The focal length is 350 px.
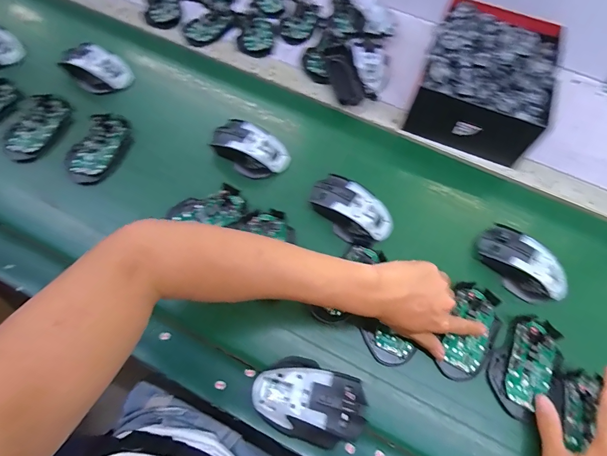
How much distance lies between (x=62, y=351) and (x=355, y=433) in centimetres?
27.6

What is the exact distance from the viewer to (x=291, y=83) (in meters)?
0.60

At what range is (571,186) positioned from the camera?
522 millimetres

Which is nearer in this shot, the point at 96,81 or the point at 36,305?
the point at 36,305

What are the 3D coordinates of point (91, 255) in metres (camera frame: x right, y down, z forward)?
(-0.173, 0.022, 0.290)

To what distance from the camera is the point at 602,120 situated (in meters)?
0.60

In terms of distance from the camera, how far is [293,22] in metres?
0.67

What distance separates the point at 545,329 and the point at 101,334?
1.545ft

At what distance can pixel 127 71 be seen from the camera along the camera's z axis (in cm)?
57.1

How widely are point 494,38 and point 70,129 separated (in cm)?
63.8

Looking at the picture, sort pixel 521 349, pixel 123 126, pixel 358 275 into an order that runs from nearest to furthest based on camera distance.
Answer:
pixel 358 275, pixel 521 349, pixel 123 126

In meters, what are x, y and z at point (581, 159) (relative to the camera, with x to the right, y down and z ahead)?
(0.452, -0.111, 0.567)

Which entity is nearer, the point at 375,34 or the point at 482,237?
the point at 482,237

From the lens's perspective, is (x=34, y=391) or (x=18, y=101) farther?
(x=18, y=101)

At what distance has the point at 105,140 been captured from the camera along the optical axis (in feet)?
1.69

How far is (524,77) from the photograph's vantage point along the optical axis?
20.43 inches

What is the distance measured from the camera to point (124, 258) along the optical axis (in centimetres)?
28.5

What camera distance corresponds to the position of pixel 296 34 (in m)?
0.65

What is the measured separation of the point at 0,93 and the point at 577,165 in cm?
90.6

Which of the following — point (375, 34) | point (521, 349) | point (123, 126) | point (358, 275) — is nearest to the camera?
point (358, 275)

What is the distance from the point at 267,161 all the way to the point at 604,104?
1.958ft

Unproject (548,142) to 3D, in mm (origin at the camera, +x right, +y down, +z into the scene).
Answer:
(410, -143, 585)

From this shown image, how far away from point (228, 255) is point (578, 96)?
67.6cm
